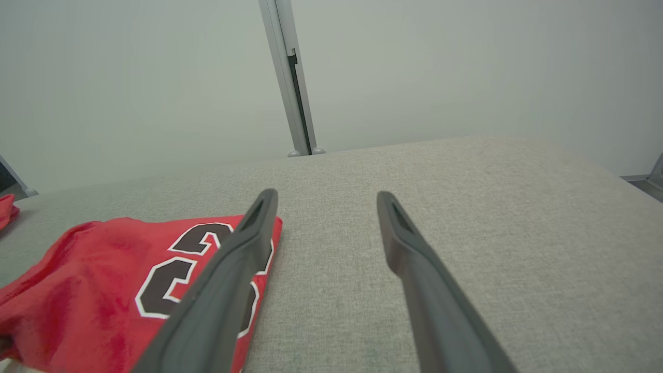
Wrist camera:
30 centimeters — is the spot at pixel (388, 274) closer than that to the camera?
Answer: Yes
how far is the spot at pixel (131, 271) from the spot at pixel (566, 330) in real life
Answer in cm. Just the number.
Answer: 30.8
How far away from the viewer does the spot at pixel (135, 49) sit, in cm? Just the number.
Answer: 59.1
